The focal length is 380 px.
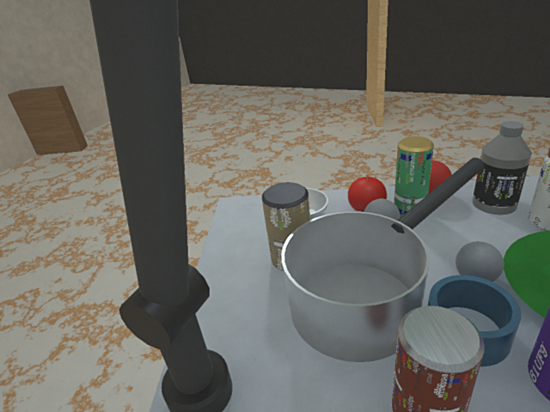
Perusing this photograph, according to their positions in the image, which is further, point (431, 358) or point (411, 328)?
point (411, 328)

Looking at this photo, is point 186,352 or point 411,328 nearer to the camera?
point 411,328

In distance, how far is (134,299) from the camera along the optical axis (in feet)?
1.045

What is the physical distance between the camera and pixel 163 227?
0.266 m

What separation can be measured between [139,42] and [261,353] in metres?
0.381

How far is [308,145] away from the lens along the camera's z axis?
8.856 feet

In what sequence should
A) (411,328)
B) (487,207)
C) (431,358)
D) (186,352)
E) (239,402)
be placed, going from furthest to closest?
(487,207) → (239,402) → (186,352) → (411,328) → (431,358)

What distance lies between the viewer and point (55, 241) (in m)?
2.040

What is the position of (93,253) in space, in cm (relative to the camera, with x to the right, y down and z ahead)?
(-90.3, 23.7, 191.1)

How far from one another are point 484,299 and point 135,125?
0.443 meters

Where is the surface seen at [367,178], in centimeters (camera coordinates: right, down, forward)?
(15.7, -4.8, 65.4)

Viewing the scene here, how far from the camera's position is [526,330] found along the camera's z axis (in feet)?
1.471

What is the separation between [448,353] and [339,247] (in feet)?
0.863

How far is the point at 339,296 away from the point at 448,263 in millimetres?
171

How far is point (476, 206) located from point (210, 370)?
51.4 cm

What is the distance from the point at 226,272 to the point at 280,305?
113mm

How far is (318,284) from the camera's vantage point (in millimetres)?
543

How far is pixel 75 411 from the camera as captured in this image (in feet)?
3.981

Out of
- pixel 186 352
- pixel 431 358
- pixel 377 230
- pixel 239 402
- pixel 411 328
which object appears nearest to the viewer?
pixel 431 358

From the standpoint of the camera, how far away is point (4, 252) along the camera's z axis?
6.581 feet

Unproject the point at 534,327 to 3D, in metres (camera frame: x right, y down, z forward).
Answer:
(0.305, 0.143, 0.451)

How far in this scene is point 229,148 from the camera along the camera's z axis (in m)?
2.807
